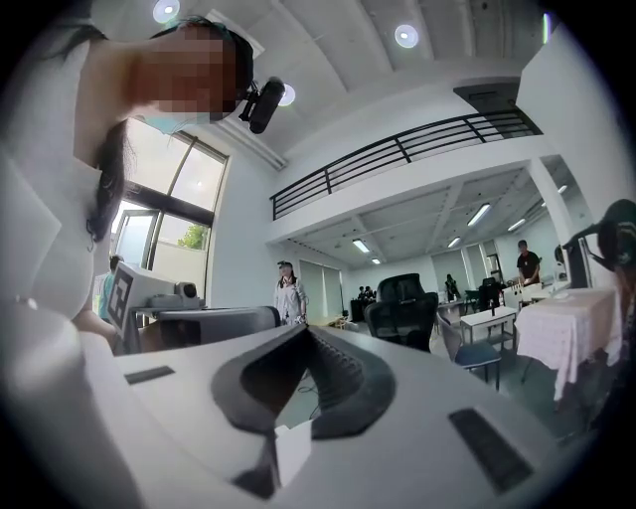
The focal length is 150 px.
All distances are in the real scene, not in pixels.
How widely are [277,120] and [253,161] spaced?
123.7 cm

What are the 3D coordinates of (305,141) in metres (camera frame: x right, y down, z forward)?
(-0.212, -3.030, 3.529)

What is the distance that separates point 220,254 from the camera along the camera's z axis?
2.33 metres

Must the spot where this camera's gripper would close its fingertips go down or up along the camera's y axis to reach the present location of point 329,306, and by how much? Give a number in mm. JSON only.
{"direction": "down", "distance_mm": 1775}

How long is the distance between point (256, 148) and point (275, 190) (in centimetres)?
120.9

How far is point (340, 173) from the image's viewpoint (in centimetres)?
278.6

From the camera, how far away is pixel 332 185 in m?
2.81

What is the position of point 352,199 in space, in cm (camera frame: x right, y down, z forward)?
(64.0, -89.0, 235.7)

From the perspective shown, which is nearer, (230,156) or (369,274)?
(230,156)

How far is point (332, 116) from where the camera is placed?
9.817ft

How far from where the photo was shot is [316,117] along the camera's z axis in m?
3.06

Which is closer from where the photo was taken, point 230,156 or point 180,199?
point 180,199

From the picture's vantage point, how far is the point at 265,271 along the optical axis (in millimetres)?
3039

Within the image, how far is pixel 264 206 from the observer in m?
3.45

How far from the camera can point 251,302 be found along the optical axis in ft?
8.51

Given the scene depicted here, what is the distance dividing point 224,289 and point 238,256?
65.3 cm

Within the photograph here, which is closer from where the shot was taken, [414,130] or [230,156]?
[414,130]

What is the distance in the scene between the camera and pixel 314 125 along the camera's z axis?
323.9 centimetres

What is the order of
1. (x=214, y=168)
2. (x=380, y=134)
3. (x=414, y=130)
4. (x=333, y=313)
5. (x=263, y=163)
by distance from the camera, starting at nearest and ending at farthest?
(x=414, y=130) < (x=380, y=134) < (x=214, y=168) < (x=263, y=163) < (x=333, y=313)

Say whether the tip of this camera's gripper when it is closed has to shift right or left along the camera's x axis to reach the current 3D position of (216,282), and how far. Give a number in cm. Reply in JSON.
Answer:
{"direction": "left", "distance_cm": 156.0}

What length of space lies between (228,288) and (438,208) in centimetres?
442.4

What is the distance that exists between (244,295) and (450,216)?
4.84 meters

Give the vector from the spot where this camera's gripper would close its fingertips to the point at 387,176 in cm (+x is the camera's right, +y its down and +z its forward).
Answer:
(115.8, -125.4, 195.7)

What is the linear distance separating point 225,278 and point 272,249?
1306 mm

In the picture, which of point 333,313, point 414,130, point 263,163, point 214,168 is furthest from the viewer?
point 333,313

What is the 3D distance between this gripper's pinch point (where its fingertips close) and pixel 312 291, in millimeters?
4443

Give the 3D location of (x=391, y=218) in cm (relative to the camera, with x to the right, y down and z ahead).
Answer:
(169.9, -76.8, 303.2)
